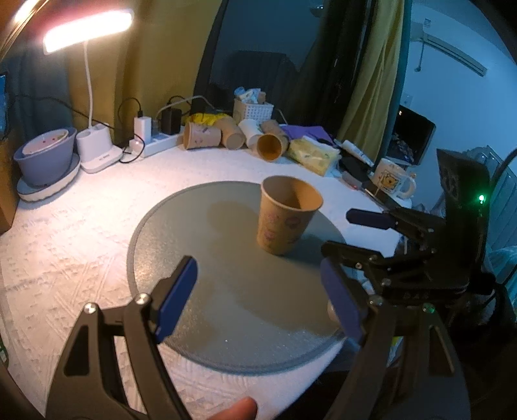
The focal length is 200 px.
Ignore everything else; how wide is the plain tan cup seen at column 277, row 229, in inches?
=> 2.4 inches
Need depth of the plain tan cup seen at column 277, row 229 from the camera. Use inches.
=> 8.7 inches
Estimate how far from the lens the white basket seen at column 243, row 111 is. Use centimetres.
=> 53.5 centimetres
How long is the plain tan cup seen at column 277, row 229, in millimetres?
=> 99 millimetres
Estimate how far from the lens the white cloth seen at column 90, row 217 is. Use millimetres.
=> 224 millimetres
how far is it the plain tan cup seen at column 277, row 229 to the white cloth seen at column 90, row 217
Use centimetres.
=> 27.9 centimetres
